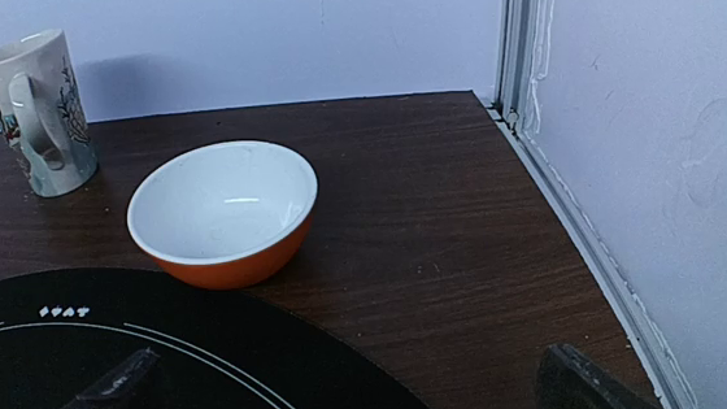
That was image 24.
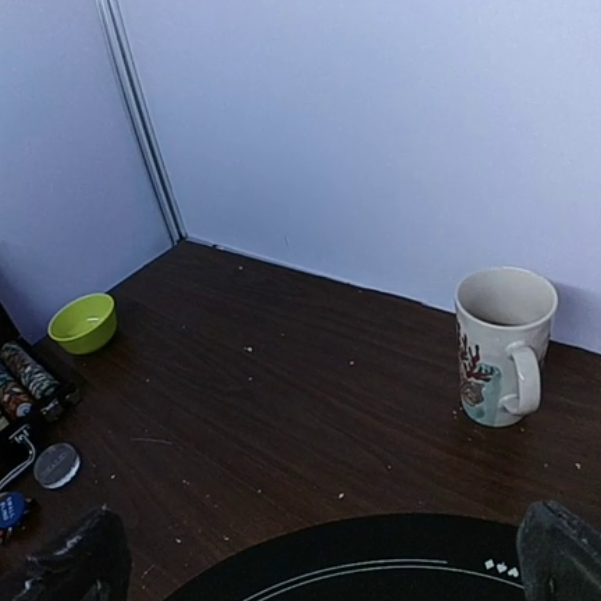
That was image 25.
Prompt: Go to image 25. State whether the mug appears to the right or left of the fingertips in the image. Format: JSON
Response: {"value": "right"}

